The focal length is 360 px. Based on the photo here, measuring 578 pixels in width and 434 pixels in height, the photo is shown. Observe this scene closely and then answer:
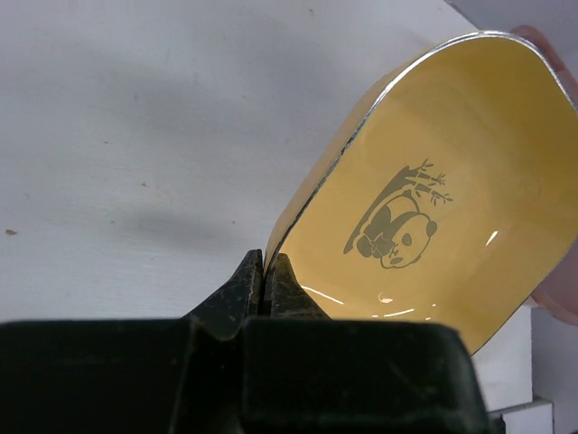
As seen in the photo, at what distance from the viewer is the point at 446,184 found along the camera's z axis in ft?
0.584

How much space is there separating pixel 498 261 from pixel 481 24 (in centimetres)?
74.3

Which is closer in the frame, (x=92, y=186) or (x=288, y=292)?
(x=288, y=292)

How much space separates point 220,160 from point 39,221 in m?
0.167

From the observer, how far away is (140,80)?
1.070 ft

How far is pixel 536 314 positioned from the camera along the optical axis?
733 mm

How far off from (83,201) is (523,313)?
0.772 m

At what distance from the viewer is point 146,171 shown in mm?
323

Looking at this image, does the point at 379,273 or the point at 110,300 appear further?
the point at 110,300

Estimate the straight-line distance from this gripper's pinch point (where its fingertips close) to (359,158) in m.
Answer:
0.060

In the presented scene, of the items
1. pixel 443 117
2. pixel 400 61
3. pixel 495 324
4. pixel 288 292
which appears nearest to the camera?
pixel 288 292

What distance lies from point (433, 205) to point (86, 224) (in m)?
0.266

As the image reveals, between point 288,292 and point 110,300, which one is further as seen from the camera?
point 110,300

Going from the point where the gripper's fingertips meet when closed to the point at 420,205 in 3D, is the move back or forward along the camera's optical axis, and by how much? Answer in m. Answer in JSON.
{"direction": "forward", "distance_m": 0.029}

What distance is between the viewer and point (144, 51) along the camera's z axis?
1.082 ft

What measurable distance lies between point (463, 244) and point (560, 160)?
0.197 feet

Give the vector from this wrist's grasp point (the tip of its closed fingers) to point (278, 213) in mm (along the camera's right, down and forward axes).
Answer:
(1, -24, 248)

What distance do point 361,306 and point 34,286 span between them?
0.248m

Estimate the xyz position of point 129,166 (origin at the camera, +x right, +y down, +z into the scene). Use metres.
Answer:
(-0.136, -0.048, 0.315)

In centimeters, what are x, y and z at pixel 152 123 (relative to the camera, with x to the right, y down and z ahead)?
(-12.1, -9.0, 32.9)

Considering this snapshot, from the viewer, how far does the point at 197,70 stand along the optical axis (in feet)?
1.173

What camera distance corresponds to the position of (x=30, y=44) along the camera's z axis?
11.08 inches

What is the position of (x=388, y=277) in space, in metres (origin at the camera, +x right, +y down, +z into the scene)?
(0.057, 0.030, 0.190)

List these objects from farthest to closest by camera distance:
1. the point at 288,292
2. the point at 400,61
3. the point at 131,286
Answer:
1. the point at 400,61
2. the point at 131,286
3. the point at 288,292

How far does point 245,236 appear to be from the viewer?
372 millimetres

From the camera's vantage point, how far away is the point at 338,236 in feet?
0.558

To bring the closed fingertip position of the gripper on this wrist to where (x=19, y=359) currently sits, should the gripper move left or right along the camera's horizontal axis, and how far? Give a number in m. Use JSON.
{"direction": "left", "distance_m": 0.019}
